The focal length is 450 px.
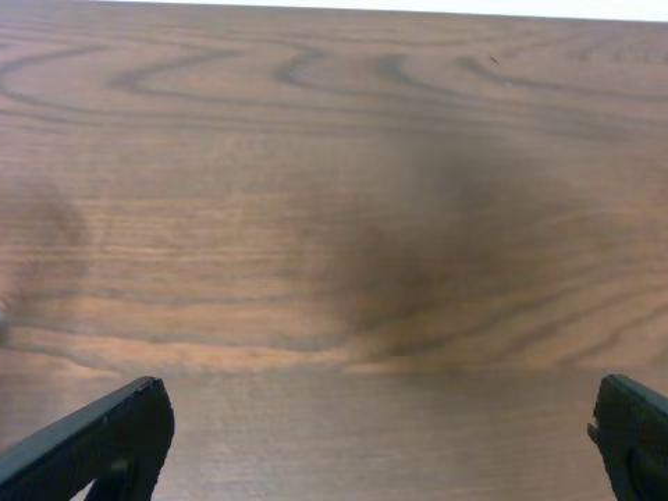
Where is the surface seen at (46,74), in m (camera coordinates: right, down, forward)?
(-0.243, -0.150, 0.405)

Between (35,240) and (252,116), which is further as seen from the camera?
(252,116)

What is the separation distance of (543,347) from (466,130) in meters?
0.19

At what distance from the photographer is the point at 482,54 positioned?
1.343 ft

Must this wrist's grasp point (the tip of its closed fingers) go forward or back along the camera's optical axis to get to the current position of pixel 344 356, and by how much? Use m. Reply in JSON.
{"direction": "forward", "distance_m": 0.198}

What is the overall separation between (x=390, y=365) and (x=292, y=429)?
0.233ft

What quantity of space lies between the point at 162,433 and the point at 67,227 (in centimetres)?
29.2

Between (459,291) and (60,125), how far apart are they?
340mm

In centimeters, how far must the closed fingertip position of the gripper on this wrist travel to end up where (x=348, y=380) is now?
19.7

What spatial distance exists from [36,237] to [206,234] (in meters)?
0.12

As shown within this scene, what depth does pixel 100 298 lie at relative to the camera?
1.033 feet

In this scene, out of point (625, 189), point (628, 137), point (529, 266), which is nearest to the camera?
point (529, 266)

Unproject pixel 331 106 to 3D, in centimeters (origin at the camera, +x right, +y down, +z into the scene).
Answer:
(-0.1, -12.2, 38.5)

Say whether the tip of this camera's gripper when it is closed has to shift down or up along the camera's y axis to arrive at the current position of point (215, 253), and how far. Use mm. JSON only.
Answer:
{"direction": "up", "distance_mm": 32}

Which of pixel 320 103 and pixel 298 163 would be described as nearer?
pixel 298 163

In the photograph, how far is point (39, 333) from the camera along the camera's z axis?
30.6 cm

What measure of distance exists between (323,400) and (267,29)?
33.7 cm

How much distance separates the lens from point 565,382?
0.28 m

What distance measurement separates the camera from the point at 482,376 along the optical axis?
0.28 metres

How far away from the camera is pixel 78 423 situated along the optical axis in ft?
0.25

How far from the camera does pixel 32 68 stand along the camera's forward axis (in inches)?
16.07

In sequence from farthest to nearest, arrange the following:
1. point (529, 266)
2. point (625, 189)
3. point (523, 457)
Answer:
point (625, 189) → point (529, 266) → point (523, 457)

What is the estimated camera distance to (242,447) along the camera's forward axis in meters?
0.27

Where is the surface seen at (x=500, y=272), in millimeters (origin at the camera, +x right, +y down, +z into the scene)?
(120, 16, 315)

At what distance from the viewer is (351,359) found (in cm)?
29.2

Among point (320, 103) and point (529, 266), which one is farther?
point (320, 103)

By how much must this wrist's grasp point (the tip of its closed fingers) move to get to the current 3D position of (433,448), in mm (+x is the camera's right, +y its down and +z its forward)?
(52, 85, 172)
